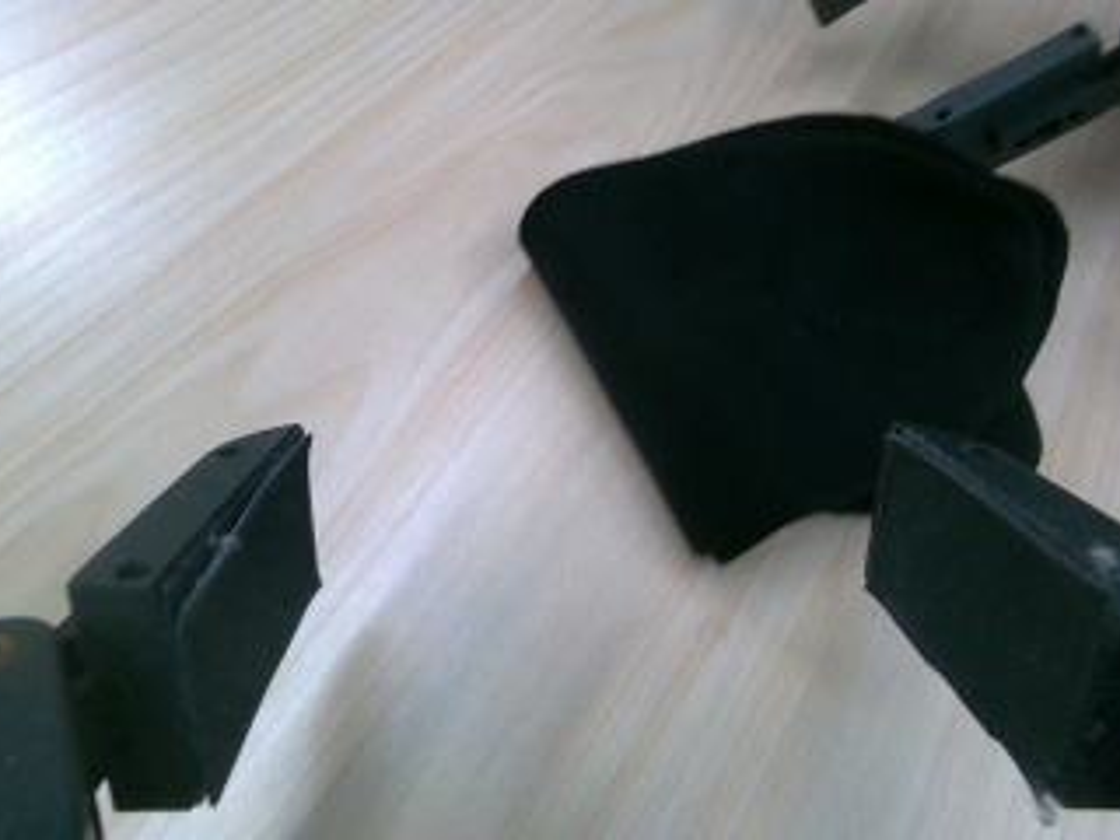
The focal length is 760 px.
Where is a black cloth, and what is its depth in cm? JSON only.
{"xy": [799, 271], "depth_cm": 15.5}
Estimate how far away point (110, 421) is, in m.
0.151
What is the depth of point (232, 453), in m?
0.091
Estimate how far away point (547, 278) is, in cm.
16.7
